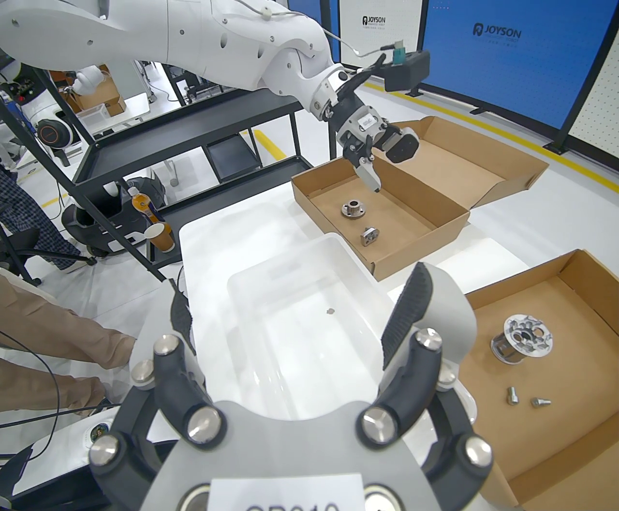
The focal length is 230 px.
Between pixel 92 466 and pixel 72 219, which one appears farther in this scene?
pixel 72 219

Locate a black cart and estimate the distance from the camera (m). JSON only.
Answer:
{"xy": [193, 131], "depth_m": 0.739}

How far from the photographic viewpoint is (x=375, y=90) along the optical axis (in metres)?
2.335

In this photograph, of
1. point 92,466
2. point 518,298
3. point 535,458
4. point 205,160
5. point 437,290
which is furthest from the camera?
point 205,160

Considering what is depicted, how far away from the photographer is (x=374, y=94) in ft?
7.492

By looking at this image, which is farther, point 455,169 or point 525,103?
point 525,103

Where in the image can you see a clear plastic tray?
(338, 238)

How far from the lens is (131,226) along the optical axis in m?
1.295

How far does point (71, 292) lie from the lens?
1.389 meters

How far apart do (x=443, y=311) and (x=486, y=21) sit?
7.033ft

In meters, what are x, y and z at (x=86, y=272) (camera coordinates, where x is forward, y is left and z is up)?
(1.478, 1.440, -0.125)

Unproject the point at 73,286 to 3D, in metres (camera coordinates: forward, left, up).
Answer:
(1.416, 1.472, -0.206)

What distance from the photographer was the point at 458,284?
38.5cm

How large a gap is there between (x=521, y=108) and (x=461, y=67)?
0.505 meters

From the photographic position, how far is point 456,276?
15.54 inches

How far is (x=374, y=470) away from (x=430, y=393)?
27 mm

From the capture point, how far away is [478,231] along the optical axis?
44.1cm

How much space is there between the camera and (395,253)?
37.8 cm

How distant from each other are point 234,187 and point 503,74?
1.831 meters
